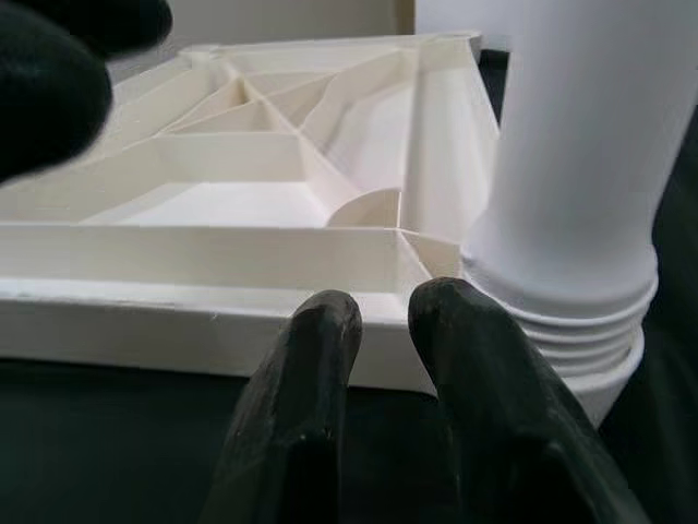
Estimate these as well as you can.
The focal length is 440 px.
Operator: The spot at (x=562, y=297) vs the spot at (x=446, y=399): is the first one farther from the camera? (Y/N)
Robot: Y.
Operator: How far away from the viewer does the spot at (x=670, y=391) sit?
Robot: Its depth is about 15.5 cm.
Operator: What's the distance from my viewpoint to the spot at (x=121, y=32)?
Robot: It's roughly 10.2 cm from the lens.
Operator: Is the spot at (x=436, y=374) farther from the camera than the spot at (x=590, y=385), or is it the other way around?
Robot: The spot at (x=590, y=385), I'd say.
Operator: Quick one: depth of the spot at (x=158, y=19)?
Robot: Estimated at 10.3 cm.
